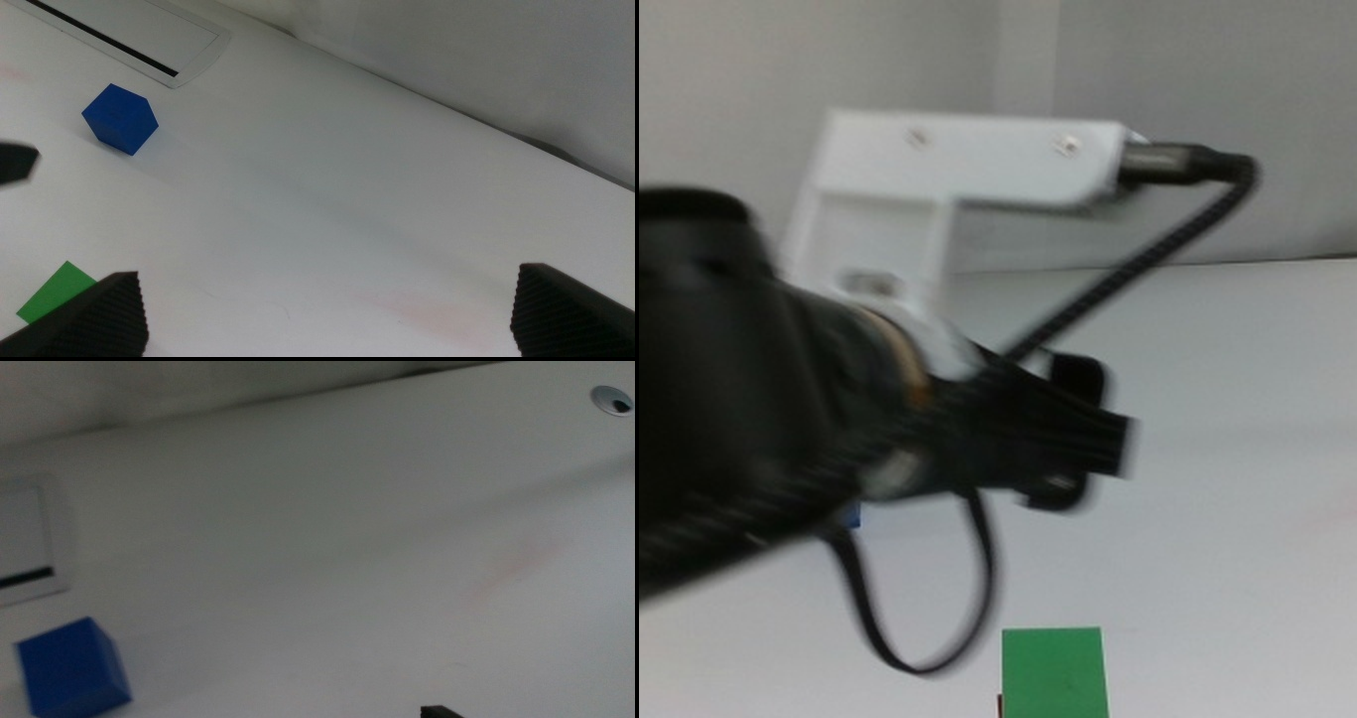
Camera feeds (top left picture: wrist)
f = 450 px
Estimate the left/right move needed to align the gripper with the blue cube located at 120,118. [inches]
Left by 8.6 inches.
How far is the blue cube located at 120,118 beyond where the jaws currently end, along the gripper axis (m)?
0.376 meters.
